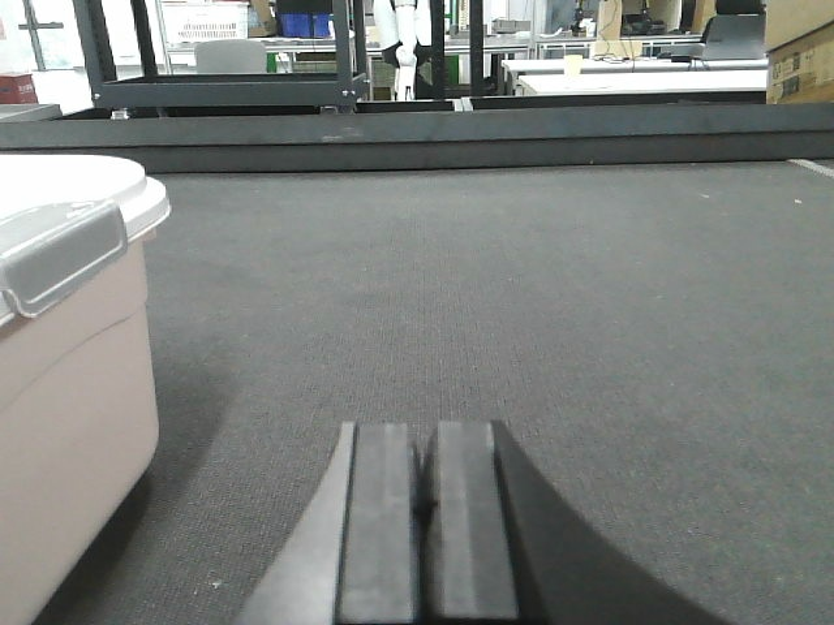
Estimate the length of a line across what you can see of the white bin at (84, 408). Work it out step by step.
Real span ~ 18.0 cm
Edge pixels: (84, 156), (84, 550)
Span in the image = 550 - 156 = 394 px
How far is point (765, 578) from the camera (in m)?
0.262
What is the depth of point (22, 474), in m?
0.229
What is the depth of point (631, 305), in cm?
50.0
